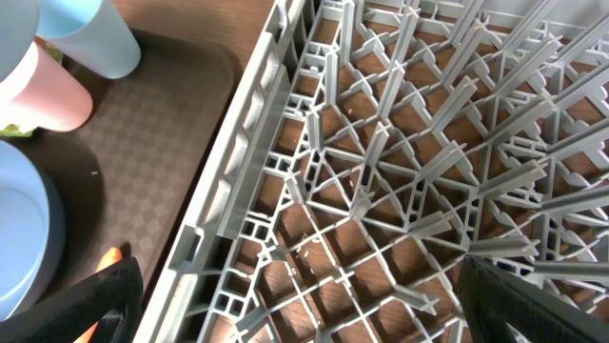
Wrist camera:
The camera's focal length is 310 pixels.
(1) If the pink cup at 45,99 were slid sideways to the farther side edge of the photo, which edge would it reach, left or right?
(A) left
(B) right
Solution: B
(2) Compared with the right side of the image, does the left side show less or more of the light blue cup at 83,28?
(A) more
(B) less
Solution: A
(3) To drag the light blue cup at 83,28 away from the centre of the photo, which way should it be pulled, right or left?
(A) right
(B) left
Solution: B
